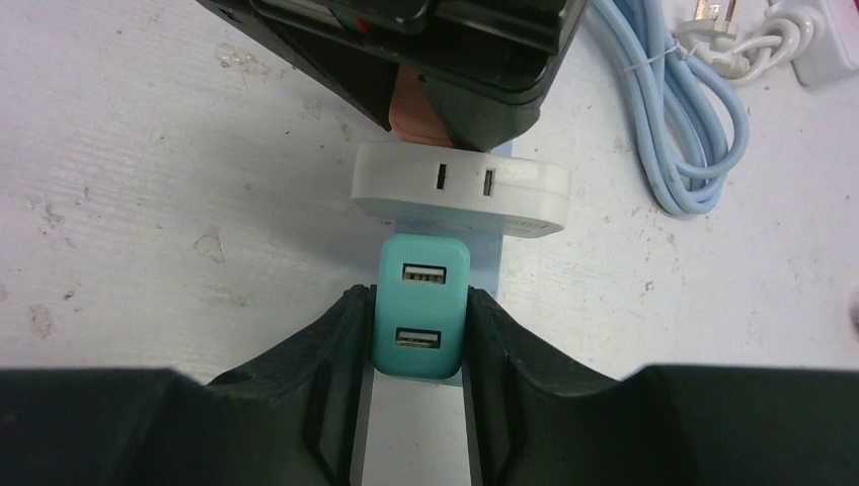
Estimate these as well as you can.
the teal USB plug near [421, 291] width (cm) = 2.6
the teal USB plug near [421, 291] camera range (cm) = 12.7
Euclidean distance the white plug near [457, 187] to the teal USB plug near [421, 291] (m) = 0.031
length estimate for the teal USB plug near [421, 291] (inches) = 1.6
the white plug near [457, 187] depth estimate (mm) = 124
